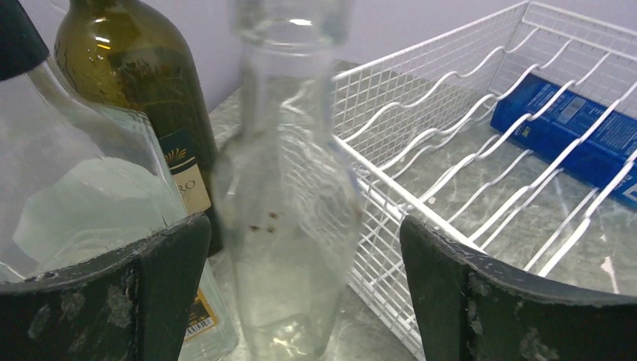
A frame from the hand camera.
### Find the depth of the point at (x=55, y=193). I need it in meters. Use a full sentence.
The camera sees the point at (x=55, y=193) at a depth of 0.121 m.

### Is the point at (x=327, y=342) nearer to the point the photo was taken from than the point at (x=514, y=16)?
yes

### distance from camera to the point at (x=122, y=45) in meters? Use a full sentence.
The point at (x=122, y=45) appears at a camera distance of 0.178 m.

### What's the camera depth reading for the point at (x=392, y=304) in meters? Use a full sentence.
The distance from the camera to the point at (x=392, y=304) is 0.284 m.

